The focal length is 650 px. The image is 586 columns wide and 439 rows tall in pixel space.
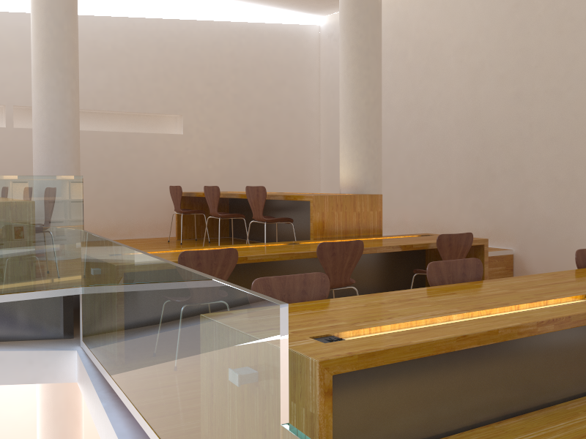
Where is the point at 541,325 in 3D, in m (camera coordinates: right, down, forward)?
(0.87, 0.37, 2.27)

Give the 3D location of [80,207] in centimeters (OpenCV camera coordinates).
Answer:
(-147, -8, 451)

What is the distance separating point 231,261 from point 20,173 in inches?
188

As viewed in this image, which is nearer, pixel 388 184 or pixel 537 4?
pixel 537 4

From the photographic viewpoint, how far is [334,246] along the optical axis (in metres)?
4.36

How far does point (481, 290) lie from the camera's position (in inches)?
115

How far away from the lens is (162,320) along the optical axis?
2729mm

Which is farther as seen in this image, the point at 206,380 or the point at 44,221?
the point at 44,221

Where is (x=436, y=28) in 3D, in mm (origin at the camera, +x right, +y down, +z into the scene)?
(1722, -2303, 7724)

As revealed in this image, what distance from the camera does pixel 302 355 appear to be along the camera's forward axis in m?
1.85

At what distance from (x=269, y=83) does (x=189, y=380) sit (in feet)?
24.4

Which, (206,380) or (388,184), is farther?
(388,184)

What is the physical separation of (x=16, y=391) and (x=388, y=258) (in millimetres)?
4869

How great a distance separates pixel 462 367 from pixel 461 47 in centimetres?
600

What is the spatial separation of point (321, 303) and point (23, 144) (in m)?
6.20

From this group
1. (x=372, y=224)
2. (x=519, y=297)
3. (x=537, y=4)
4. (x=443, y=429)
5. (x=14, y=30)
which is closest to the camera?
(x=443, y=429)

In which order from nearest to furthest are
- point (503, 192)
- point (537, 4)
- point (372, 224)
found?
point (372, 224) → point (537, 4) → point (503, 192)

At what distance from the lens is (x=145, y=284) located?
297 centimetres

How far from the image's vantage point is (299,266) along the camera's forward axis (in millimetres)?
5427

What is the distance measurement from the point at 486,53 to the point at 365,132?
1.87m

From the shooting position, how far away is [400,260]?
600cm

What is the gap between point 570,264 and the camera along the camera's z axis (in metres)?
6.29

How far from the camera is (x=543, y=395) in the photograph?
2.31 metres
